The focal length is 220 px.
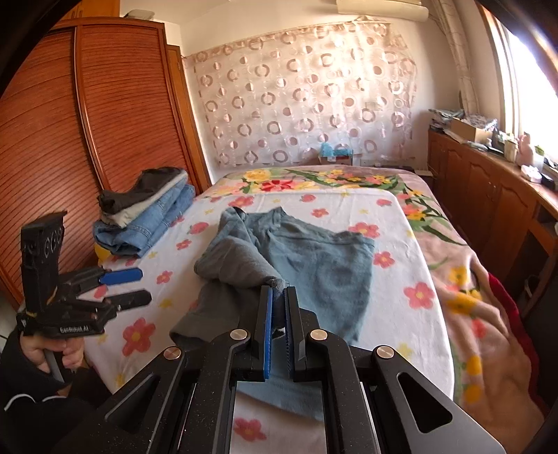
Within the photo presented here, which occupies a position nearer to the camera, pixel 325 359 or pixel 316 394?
pixel 325 359

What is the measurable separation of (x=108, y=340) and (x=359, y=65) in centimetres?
223.1

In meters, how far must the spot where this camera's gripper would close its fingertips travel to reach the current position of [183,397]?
0.082

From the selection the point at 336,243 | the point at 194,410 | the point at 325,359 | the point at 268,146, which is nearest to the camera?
the point at 194,410

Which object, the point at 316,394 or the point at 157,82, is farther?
the point at 157,82

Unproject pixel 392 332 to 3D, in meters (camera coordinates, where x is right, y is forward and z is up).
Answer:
(0.128, 0.203, -0.103)

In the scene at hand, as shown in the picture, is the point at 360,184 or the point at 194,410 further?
the point at 360,184

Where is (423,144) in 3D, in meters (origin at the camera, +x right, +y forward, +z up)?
(1.376, 1.577, 0.904)

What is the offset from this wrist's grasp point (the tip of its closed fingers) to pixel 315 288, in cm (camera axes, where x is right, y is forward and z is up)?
(4.8, 14.7, -2.6)

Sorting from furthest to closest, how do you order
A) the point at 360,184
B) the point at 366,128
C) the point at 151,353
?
the point at 366,128, the point at 360,184, the point at 151,353

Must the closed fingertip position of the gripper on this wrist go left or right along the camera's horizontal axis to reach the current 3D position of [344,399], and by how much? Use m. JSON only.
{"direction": "right", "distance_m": 0.018}

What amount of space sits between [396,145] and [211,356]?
2154 mm

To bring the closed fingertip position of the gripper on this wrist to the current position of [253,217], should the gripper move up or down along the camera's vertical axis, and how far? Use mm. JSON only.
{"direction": "up", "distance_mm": 81}

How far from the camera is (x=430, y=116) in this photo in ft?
4.584

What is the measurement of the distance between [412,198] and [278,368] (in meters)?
1.076

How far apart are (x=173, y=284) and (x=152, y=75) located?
1301 millimetres

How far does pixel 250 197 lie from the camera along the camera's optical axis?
0.567 m

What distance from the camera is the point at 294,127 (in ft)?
6.108

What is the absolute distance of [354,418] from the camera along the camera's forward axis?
0.131 feet

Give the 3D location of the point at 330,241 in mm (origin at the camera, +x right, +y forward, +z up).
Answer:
(84, 342, -3)

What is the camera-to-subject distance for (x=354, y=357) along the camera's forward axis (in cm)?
6.7

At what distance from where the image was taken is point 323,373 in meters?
0.065

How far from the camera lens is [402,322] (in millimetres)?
210

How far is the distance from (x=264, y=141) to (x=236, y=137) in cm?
30.0

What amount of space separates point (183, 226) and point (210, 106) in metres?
1.988

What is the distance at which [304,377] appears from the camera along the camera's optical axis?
66mm

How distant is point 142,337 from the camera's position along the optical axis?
0.238 meters
